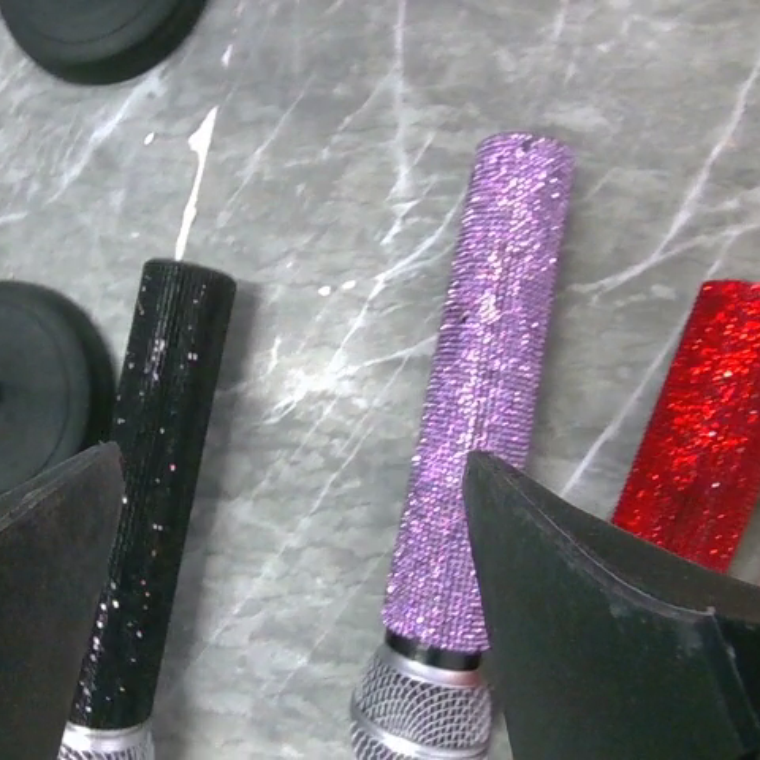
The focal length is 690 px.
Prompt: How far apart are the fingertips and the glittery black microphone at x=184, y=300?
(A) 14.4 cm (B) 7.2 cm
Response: A

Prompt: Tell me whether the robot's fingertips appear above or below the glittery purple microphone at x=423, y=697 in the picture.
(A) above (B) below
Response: A

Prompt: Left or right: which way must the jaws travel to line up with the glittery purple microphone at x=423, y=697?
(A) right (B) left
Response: A

